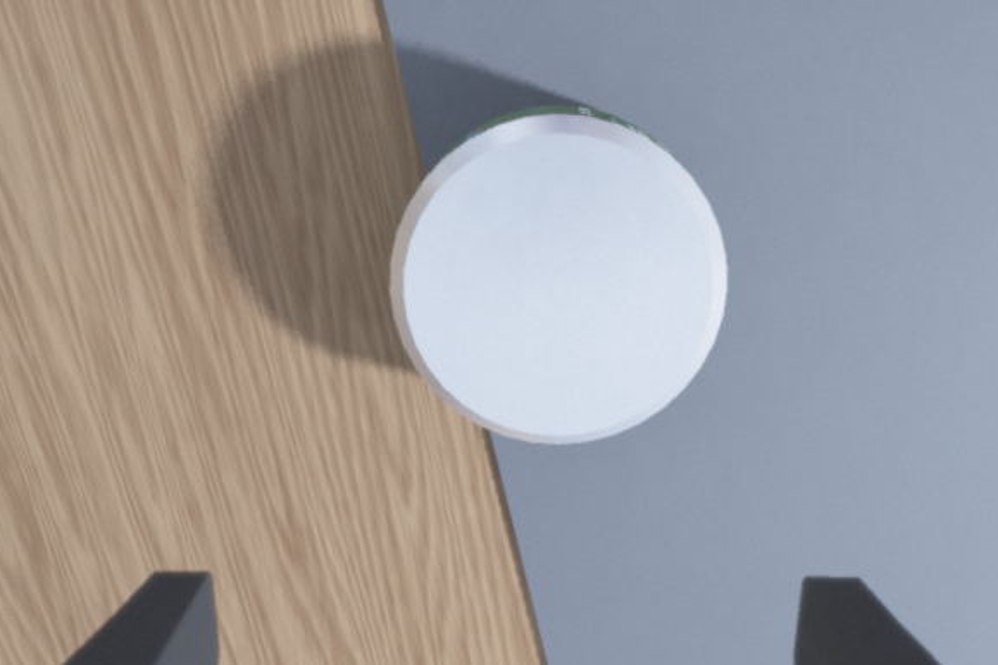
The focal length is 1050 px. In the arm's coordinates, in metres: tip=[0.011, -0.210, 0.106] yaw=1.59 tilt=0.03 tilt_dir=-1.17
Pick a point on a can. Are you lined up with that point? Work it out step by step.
Can: pixel (557, 276)
Going straight down, the gripper lands at: (528, 284)
Error right in the image ≈ 0.007 m
Error up in the image ≈ 0.002 m
Image right, in the arm's axes = (cos(yaw), sin(yaw)) = (cos(1.59), sin(1.59)) = (-0.019, 1.000)
Image up, in the arm's axes = (-sin(yaw), cos(yaw)) = (-1.000, -0.019)
Move = error right * image right + error up * image up = 0.007 * (-0.019, 1.000) + 0.002 * (-1.000, -0.019) = (-0.002, 0.007) m
New position = tip + move = (0.011, -0.210) + (-0.002, 0.007) = (0.009, -0.203) m
Length of the move = sqrt((-0.002)^2 + 0.007^2) = 0.007 m
Lined up (within 0.02 m)? 0.007 < 0.02, so yes
